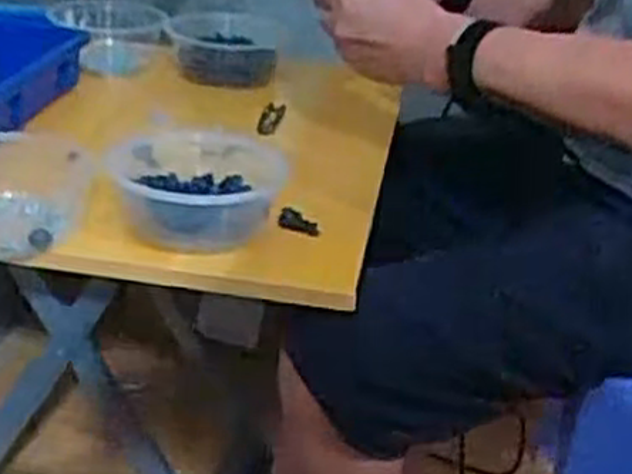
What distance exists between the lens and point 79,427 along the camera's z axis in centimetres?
128.6

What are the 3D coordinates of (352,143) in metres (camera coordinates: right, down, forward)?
(0.034, -0.086, 0.956)

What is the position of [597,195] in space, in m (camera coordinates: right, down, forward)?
(0.205, -0.030, 0.749)

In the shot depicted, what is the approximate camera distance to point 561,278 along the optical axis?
788mm

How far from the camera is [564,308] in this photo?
798mm

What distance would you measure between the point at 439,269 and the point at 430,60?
0.161 m

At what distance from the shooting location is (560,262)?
30.79 inches

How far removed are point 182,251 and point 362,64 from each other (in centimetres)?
19.8

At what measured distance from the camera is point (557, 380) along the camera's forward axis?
82.2 centimetres

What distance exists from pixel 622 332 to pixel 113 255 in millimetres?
395

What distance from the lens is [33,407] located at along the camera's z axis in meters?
1.268

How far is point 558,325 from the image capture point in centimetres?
80.8

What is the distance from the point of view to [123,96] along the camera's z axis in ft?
3.707

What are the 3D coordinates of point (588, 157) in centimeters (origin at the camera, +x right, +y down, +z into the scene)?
(19.4, -5.6, 73.2)

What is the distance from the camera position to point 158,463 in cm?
108.7

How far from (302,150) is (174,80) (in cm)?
26.3

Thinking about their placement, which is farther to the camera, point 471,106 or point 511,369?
point 511,369

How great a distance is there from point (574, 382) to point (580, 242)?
12.6 cm

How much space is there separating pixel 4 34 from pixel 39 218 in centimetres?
30.3
